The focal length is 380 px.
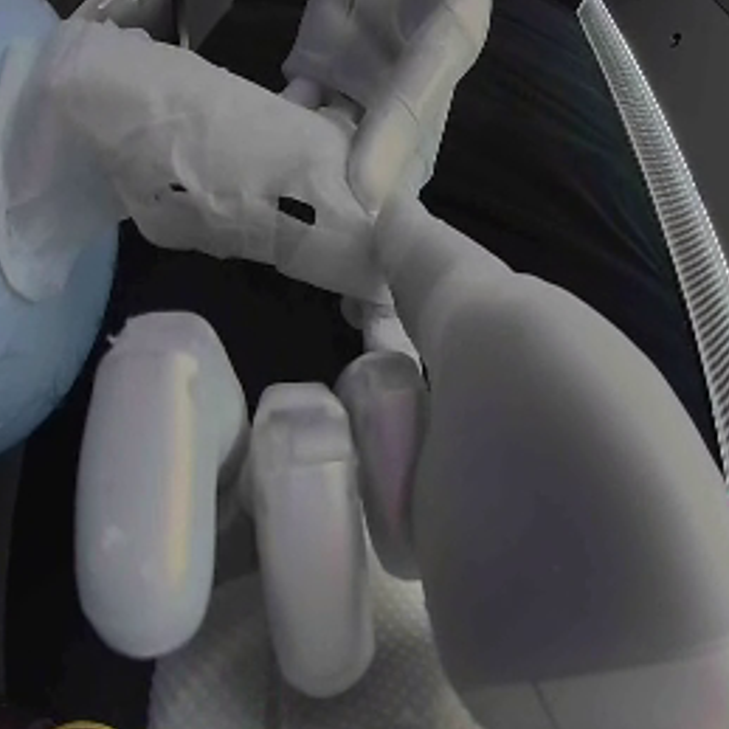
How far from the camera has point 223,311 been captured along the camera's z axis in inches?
28.23

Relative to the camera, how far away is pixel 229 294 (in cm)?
73.2

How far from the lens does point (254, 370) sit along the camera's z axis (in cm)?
69.3

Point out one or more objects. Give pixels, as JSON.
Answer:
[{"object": "mask", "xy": [184, 153]}]

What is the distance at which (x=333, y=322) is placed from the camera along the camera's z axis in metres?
0.755

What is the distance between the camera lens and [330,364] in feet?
2.385
